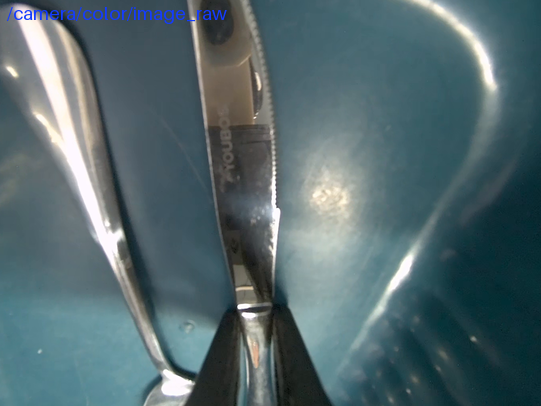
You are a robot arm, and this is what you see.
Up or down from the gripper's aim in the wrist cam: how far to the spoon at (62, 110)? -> Up: 0.07 m
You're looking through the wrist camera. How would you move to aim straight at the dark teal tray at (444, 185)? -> Right: 0.05 m / up: 0.05 m
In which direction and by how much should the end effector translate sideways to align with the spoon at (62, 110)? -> Left: 0.04 m
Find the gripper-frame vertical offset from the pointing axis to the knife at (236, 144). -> Up: 0.06 m
